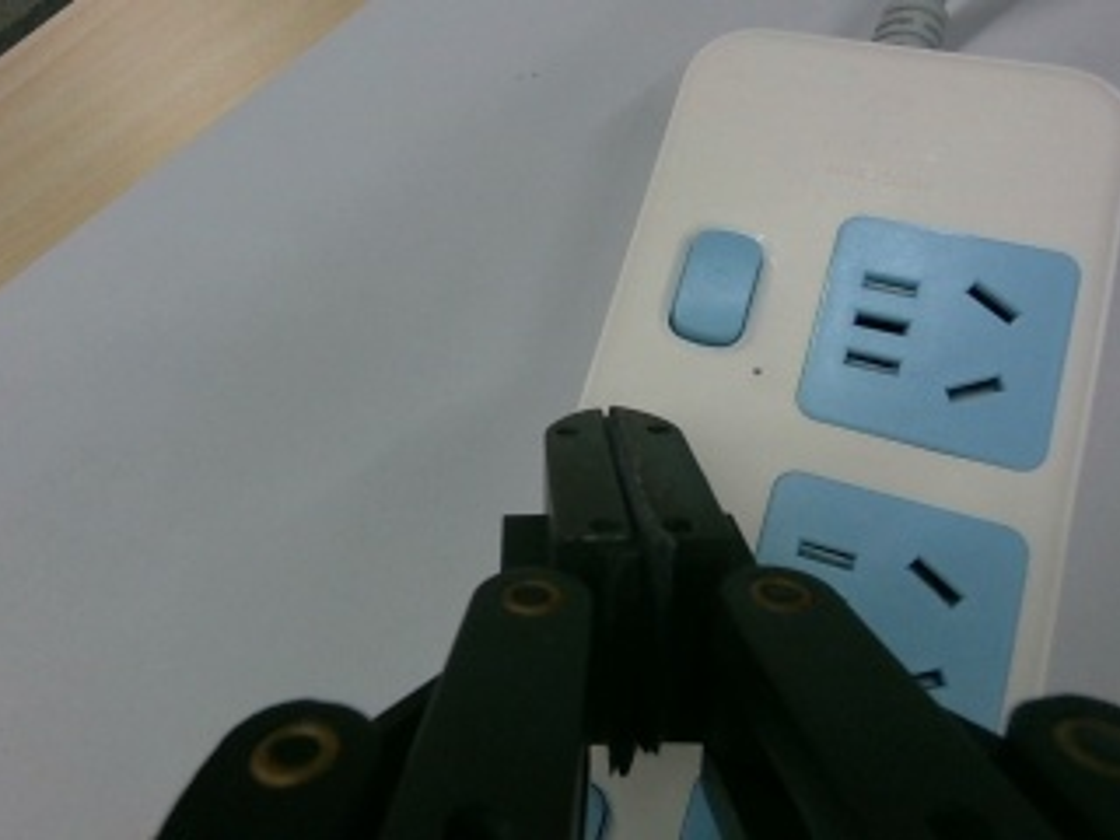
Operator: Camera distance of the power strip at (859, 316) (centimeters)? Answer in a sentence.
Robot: The power strip at (859, 316) sits 11.5 cm from the camera.
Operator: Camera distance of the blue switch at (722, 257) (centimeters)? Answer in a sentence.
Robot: The blue switch at (722, 257) sits 12.0 cm from the camera.
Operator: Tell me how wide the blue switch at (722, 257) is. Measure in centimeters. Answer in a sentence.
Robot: To grasp the blue switch at (722, 257), the gripper must open about 1.1 cm.
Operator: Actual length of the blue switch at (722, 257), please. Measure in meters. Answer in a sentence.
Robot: The physical length of the blue switch at (722, 257) comes to roughly 0.019 m.
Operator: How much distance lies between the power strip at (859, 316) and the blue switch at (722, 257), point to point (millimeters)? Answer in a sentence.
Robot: The 3D distance between the power strip at (859, 316) and the blue switch at (722, 257) comes to 23 mm.
